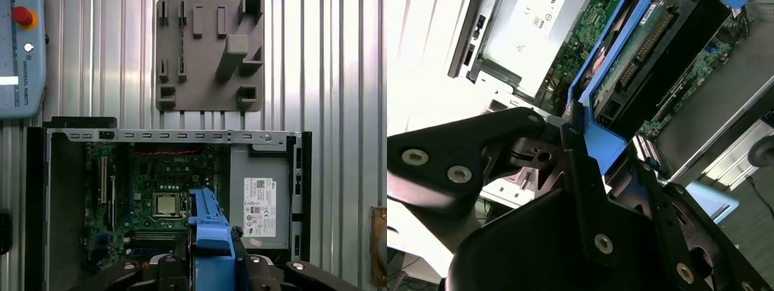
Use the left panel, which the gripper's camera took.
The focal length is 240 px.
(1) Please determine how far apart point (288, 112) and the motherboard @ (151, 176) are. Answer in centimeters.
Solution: about 29.7 cm
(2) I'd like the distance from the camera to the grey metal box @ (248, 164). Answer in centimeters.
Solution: about 31.4 cm
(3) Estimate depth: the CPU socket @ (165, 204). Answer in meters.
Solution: about 0.449 m
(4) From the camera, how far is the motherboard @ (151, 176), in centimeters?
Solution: about 45.1 cm
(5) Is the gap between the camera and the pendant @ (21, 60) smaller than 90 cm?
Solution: yes
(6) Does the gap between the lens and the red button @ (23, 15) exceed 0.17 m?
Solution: yes
